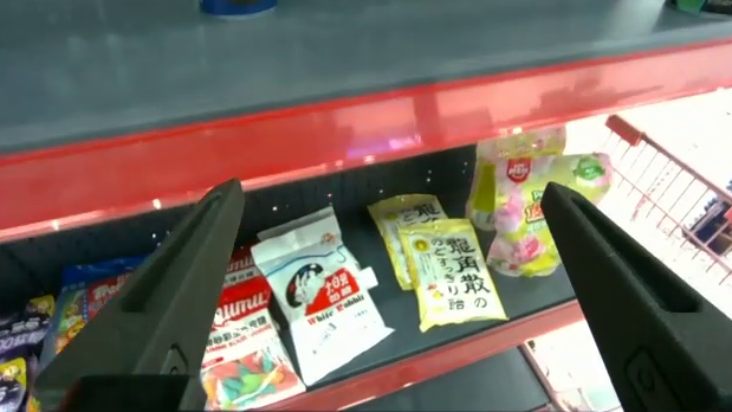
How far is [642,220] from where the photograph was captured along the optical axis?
0.595 m

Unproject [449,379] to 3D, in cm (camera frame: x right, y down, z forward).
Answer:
(19.4, 40.1, 88.4)

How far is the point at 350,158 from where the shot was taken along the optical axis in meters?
0.228

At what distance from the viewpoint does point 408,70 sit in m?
0.234

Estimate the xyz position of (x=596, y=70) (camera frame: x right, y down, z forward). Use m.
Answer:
(0.155, -0.091, 0.259)

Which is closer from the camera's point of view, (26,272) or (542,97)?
(542,97)

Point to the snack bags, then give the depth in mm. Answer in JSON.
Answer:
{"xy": [449, 276], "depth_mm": 597}

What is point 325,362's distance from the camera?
0.517 metres

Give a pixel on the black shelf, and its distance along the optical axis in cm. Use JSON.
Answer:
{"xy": [343, 128], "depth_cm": 22.2}

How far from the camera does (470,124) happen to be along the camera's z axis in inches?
9.62

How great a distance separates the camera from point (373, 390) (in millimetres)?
528

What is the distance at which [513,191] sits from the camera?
1.794 feet

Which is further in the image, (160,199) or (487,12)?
(487,12)

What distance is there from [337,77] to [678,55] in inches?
9.74

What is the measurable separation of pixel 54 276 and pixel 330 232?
0.428m

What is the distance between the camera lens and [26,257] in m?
0.557

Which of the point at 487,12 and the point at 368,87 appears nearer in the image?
the point at 368,87

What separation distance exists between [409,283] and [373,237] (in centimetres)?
11.2

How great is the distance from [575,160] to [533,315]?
238mm
